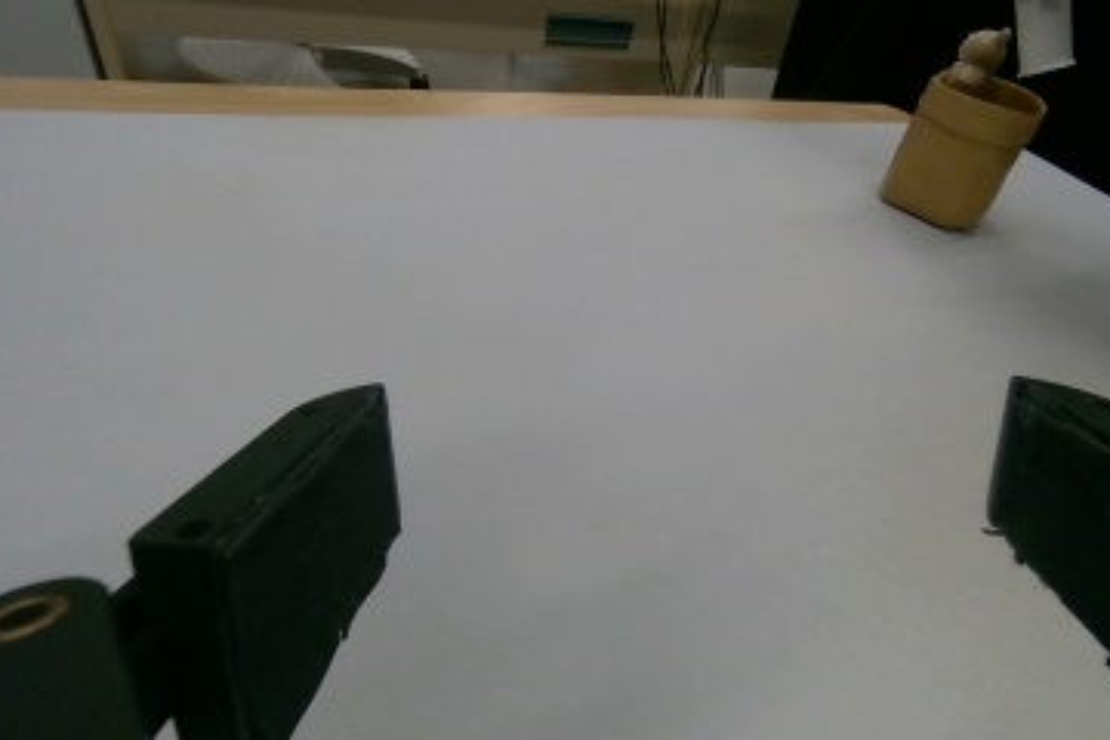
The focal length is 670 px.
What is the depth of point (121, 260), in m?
0.242
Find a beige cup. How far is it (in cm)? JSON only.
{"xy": [969, 131], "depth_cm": 37.7}
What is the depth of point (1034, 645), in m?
0.194
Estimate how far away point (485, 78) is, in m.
1.988
